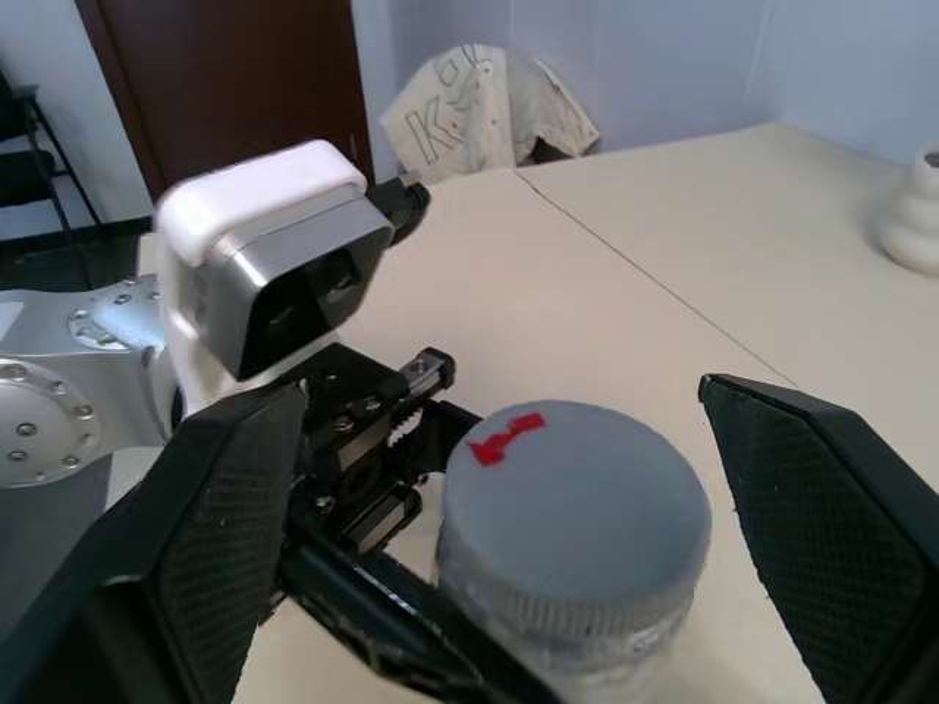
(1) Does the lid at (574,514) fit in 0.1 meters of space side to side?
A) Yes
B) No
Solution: A
